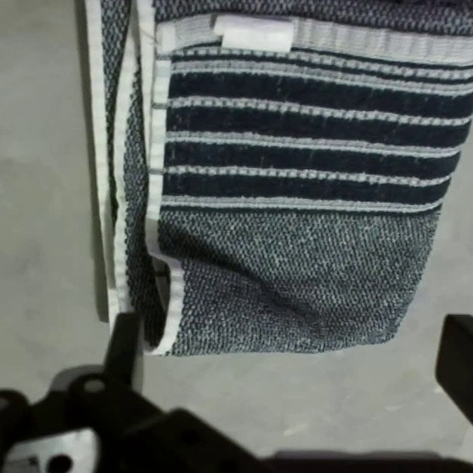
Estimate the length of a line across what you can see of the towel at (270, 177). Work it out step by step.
Actual size ≈ 20.8 cm
Endpoints: (98, 177), (450, 177)
Apparent size = 450 − 98 = 352 px
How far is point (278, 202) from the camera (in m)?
0.325
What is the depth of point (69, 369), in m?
0.408
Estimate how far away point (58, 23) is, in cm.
29.4
